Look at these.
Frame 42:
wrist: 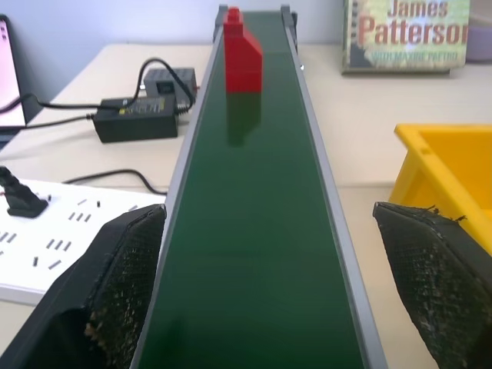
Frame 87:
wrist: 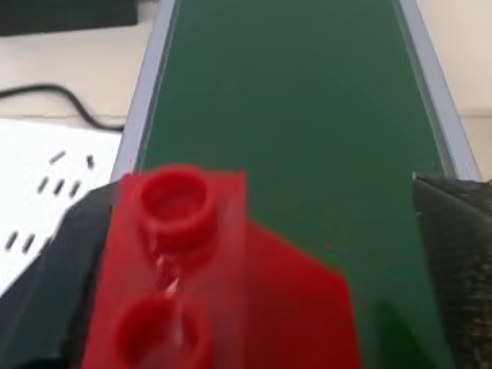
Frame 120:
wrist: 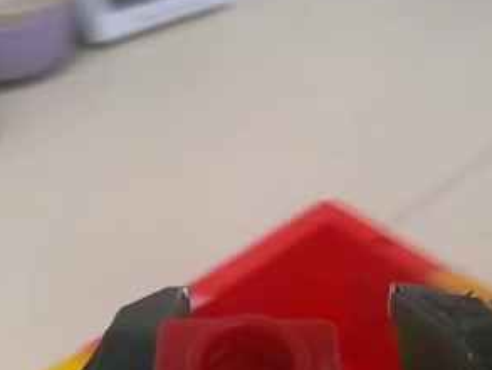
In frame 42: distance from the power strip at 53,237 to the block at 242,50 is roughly 202 mm
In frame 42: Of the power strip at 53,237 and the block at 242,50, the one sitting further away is the block.
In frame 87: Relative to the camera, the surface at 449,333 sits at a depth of 88 mm.
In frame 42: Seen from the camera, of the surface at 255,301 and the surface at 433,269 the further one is the surface at 255,301.
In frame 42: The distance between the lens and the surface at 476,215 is 144 mm.
